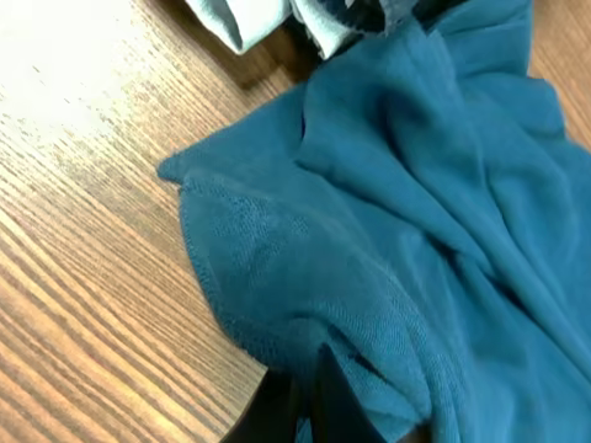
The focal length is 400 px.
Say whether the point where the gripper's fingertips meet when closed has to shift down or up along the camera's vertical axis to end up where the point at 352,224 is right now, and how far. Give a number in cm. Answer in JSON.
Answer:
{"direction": "up", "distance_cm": 3.3}

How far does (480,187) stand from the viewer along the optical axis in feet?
0.71

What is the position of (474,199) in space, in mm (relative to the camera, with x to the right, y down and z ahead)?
(99, -12, 216)

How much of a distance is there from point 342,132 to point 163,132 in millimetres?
83

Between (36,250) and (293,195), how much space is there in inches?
4.33

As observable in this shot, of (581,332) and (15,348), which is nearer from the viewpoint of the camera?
(15,348)

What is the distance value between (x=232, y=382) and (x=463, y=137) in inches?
6.63

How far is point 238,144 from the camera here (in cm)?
18.5

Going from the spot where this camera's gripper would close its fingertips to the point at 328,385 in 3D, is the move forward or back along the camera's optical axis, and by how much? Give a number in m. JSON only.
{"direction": "back", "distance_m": 0.024}

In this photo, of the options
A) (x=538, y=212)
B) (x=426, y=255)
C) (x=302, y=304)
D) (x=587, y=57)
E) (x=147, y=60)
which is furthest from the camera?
(x=587, y=57)

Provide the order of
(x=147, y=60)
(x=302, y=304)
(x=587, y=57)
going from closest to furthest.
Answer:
(x=302, y=304)
(x=147, y=60)
(x=587, y=57)

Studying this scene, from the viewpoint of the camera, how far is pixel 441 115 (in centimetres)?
19.2

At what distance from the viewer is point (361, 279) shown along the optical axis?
0.555 ft

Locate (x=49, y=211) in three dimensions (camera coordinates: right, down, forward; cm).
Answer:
(-10.3, -0.4, 17.0)

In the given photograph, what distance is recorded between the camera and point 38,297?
0.17m

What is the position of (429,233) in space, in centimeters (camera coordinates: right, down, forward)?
(7.0, 0.6, 20.6)

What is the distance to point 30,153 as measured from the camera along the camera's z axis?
6.59 inches

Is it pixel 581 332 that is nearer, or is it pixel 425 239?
pixel 425 239

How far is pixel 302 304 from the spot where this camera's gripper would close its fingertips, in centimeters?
6.6

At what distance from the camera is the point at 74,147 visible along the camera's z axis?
173 millimetres

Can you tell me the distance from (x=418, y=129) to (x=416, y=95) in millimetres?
17

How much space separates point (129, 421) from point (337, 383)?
14.8 cm

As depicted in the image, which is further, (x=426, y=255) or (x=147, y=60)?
(x=426, y=255)

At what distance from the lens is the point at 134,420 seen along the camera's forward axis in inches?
7.11

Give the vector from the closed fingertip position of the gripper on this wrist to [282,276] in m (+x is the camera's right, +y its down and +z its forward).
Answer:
(-0.008, -0.011, 0.071)

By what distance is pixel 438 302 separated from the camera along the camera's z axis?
20.6 cm

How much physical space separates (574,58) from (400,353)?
0.25 meters
